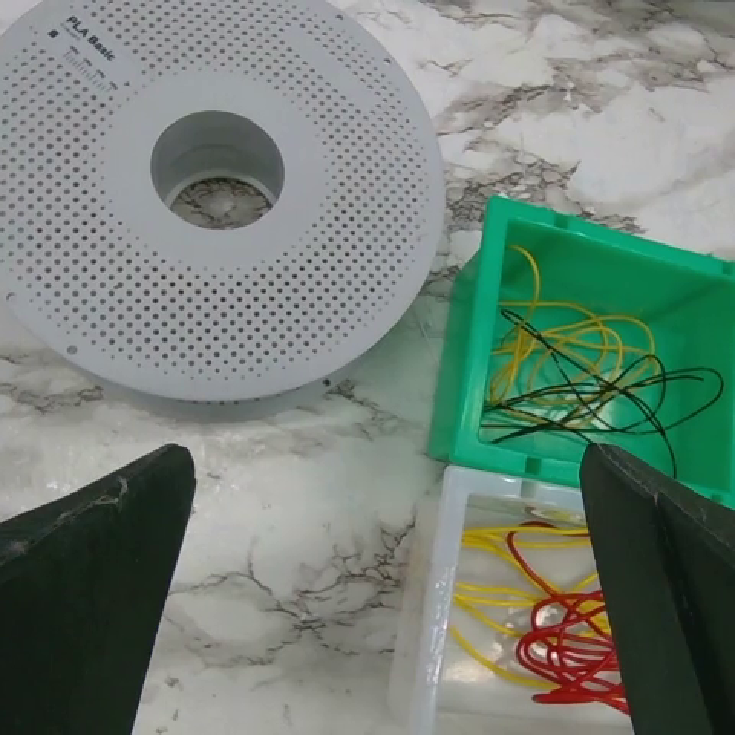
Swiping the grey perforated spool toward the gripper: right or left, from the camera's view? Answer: Right
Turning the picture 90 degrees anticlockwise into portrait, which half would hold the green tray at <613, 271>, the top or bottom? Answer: Top
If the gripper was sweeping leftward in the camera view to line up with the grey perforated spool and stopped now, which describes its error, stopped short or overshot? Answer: Stopped short
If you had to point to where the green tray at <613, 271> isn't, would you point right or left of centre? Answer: Left
